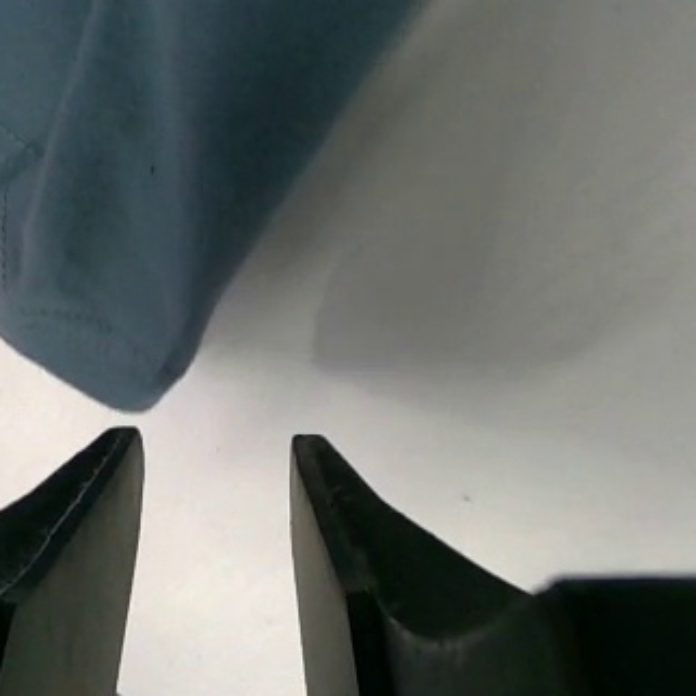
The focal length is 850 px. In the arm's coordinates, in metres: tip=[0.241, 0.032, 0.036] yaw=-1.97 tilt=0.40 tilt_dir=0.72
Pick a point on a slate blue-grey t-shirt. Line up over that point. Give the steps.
Slate blue-grey t-shirt: at (94, 35)
Spot straight below the gripper: (261, 368)
Error right in the image ~ -0.022 m
Error up in the image ~ 0.067 m
Image right, in the arm's axes = (cos(yaw), sin(yaw)) = (cos(-1.97), sin(-1.97)) = (-0.389, -0.921)
Image up, in the arm's axes = (-sin(yaw), cos(yaw)) = (0.921, -0.389)
Move = error right * image right + error up * image up = -0.022 * (-0.389, -0.921) + 0.067 * (0.921, -0.389) = (0.070, -0.006) m
Target = tip + move = (0.241, 0.032) + (0.070, -0.006) = (0.311, 0.026) m
Length of the move = sqrt(0.070**2 + (-0.006)**2) = 0.070 m
Lined up already (within 0.02 m)? 0.070 >= 0.02, so no
